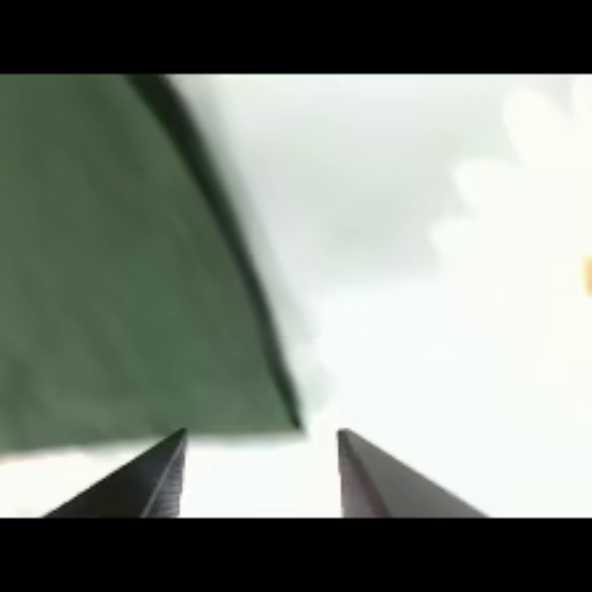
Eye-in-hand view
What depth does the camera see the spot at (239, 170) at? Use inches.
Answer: 8.9 in
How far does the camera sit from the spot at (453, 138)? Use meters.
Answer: 0.186 m
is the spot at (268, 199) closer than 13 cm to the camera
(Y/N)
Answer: N
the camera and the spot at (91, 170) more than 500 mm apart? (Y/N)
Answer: N
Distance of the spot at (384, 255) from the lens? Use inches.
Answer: 8.3 in
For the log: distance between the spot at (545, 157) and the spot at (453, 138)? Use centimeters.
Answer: 2.7 cm
